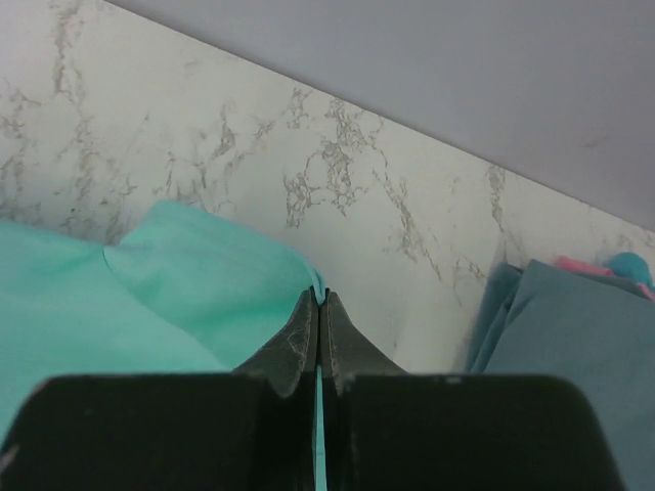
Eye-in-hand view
Query: how far the surface at (427, 139) from the surface at (431, 356)
Use inches. No need to be exact. Format: JSON
Result: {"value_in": 8}
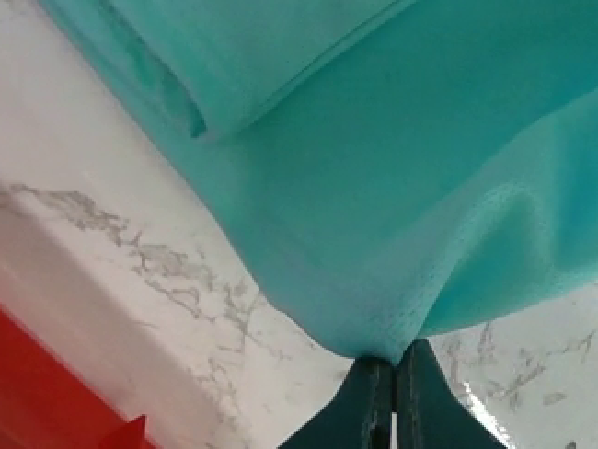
Query: how far the surface at (302, 356) from the surface at (473, 297)
Use inches. No need to be exact. Format: JSON
Result: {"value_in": 4}
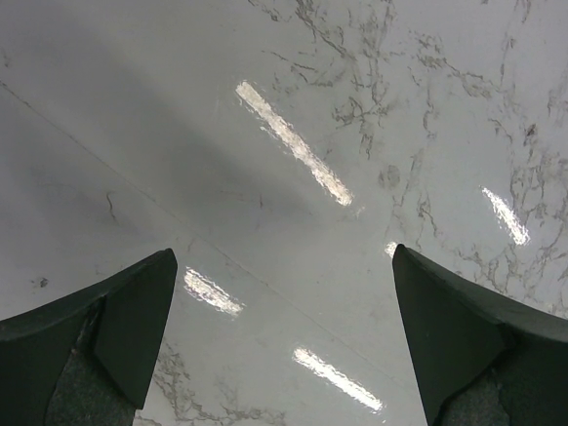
Query: how far the surface at (250, 328) from the surface at (44, 260)
Use inches. No need to be exact. Format: JSON
Result: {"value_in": 4}
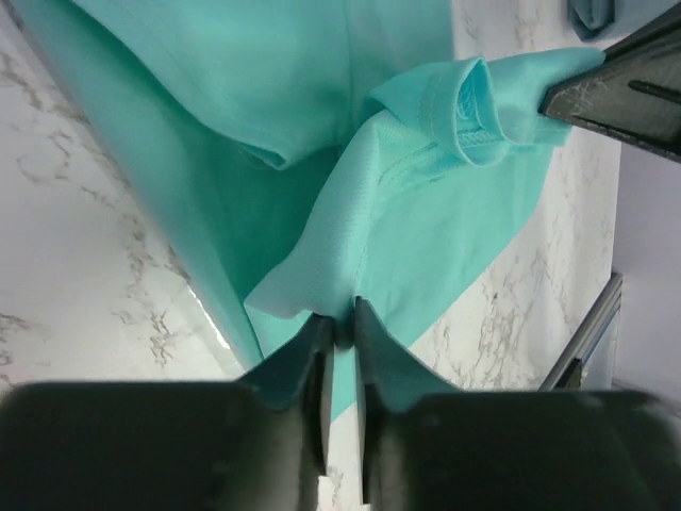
Query: how far the surface at (624, 312) from the surface at (296, 230)
Use inches. No need to be exact. Format: JSON
Result: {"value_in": 32}
